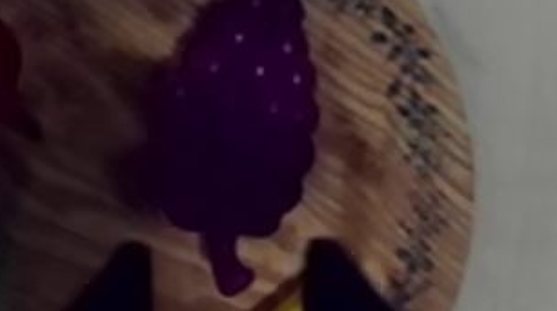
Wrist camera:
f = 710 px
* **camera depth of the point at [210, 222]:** 26.7 centimetres
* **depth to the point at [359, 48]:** 29.7 centimetres
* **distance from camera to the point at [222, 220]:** 26.6 centimetres
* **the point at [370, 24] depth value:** 29.5 centimetres
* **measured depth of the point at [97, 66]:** 29.5 centimetres
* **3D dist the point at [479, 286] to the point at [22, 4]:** 24.5 centimetres
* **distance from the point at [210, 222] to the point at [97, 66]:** 8.7 centimetres
